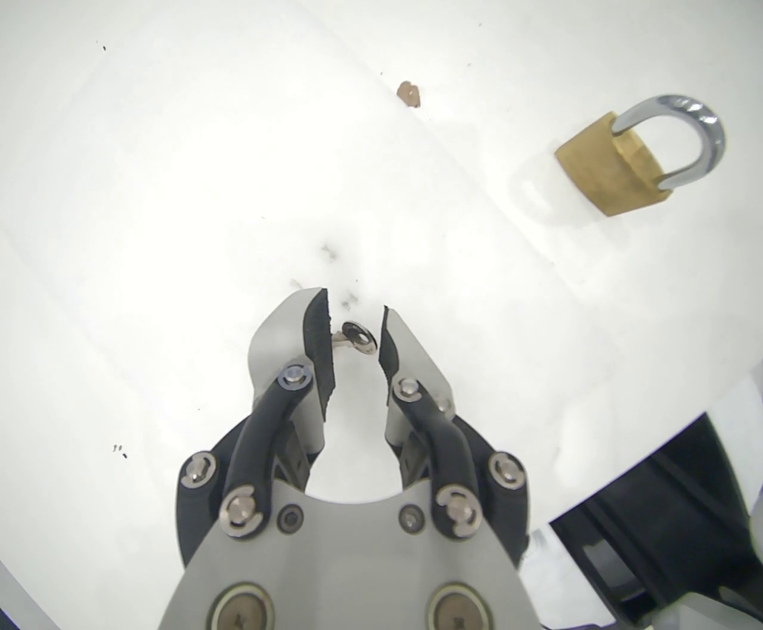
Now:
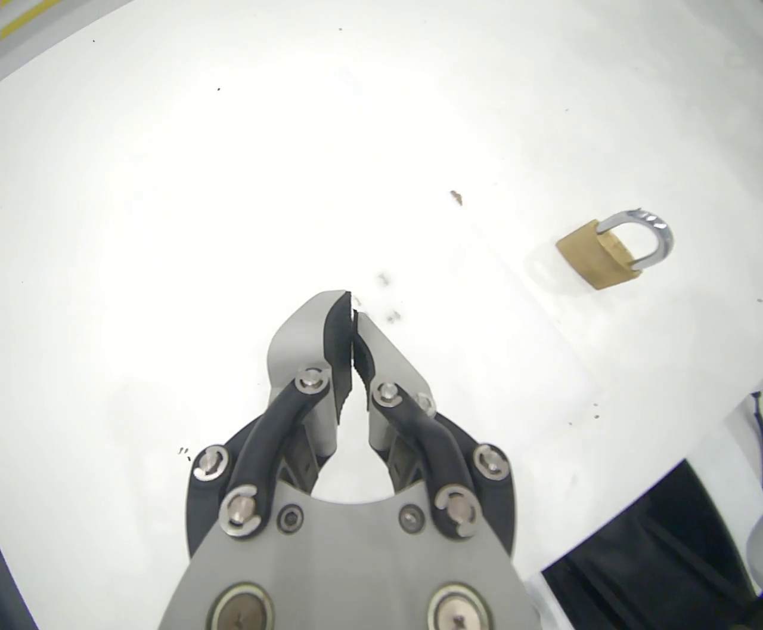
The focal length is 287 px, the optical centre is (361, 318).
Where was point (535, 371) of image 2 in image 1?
[518, 332]
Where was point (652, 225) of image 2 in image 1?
[695, 119]
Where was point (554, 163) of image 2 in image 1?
[554, 29]
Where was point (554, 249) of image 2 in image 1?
[552, 160]
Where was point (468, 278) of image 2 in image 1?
[430, 215]
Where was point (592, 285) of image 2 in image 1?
[601, 210]
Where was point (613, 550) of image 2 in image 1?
hidden
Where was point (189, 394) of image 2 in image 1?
[107, 391]
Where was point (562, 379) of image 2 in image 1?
[552, 339]
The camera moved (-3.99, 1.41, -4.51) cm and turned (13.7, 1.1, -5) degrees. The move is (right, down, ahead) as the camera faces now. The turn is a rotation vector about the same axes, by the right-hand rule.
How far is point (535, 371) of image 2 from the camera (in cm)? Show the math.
Same point in image 1: (518, 332)
Lens distortion: small
Corrected for the turn = (518, 332) rotated by (-13.7, -1.1, 5) degrees = (513, 417)
Parallax in y = 417 - 371 = 46 px
Pixels from centre = 417 - 318 = 99 px
Depth = (focal length * move down - pixels from centre * move ahead) / parallax = (287 * 1.41 - 99 * (-4.51)) / 46 = (404.67 - (-446.49)) / 46 = 851.16 / 46 = 18.5 cm
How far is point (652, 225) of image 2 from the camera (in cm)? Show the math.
Same point in image 1: (695, 119)
Lens distortion: too large to triangulate
Depth: about 14.5 cm
